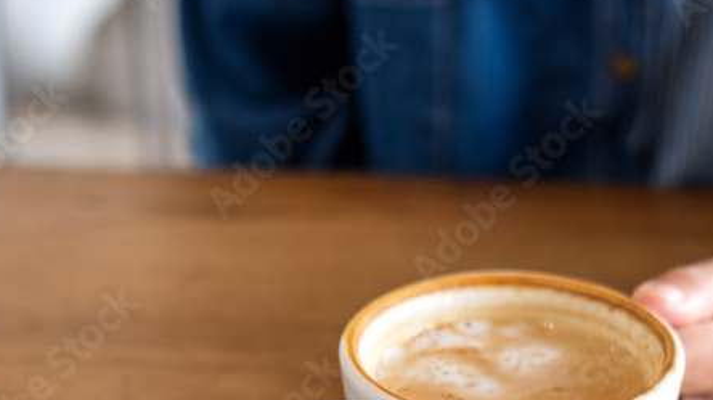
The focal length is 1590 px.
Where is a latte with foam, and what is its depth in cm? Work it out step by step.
Position in the image: (511, 349)
Endpoints: (357, 346), (668, 352)
Size in pixels = √((668 − 357)² + (352 − 346)²) = 311 px
True size ≈ 8.9 cm
Depth = focal length × true size ÷ size in pixels = 1590 × 8.9 ÷ 311 = 45.5 cm
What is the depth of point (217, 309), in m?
0.612
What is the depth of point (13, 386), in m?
0.554
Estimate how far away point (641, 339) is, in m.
0.448
